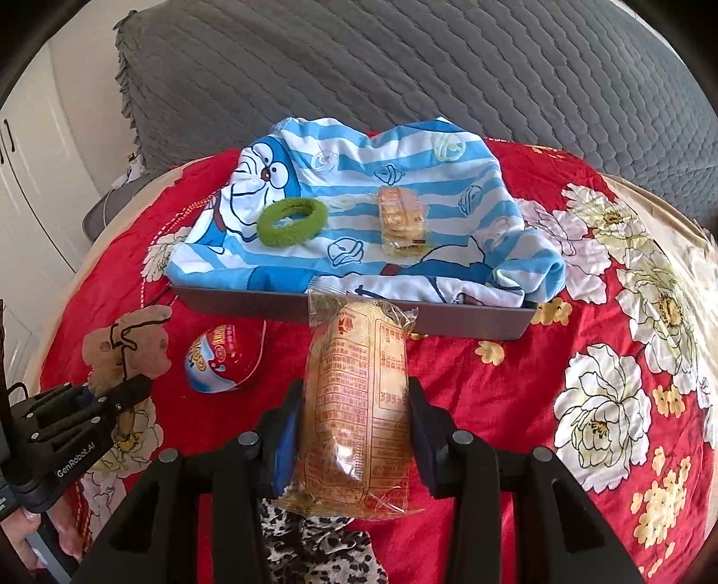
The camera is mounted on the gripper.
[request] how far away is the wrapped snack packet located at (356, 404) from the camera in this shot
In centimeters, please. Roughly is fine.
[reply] 9
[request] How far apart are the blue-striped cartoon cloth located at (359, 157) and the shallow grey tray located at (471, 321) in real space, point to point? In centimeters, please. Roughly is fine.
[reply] 23
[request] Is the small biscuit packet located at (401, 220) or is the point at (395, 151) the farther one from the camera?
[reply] point at (395, 151)
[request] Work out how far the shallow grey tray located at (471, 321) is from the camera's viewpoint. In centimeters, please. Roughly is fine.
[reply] 17
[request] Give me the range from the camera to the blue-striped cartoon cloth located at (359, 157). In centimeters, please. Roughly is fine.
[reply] 29
